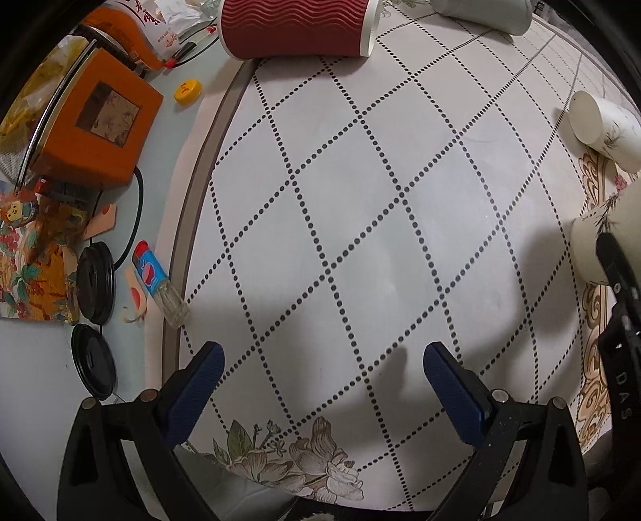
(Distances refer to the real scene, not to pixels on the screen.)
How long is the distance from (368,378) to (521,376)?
111 mm

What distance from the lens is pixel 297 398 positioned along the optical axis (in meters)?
0.143

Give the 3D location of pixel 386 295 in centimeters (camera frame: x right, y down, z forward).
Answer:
(3.6, 1.3, 13.6)

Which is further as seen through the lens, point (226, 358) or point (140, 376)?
point (140, 376)

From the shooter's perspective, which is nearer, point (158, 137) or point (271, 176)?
point (271, 176)

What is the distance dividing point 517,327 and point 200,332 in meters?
0.217

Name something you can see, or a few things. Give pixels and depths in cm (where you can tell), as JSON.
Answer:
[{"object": "orange box", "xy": [96, 124]}, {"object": "dotted tablecloth", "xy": [361, 241], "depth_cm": 14.0}, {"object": "yellow cap", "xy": [187, 92], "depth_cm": 16.7}, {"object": "lighter", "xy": [160, 285], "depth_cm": 15.9}]

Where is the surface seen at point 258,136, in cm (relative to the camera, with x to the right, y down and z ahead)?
(-4.6, -9.8, 15.6)

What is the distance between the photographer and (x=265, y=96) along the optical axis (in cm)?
15.7

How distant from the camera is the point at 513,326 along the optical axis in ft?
0.393

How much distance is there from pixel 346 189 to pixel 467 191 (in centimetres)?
7.8

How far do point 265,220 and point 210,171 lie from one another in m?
0.066

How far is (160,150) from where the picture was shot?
182 mm

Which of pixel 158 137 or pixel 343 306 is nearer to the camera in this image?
pixel 343 306

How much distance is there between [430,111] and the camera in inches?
5.29

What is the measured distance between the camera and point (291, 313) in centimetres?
14.6

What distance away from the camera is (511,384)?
11.7 centimetres

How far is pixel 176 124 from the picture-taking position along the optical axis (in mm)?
180
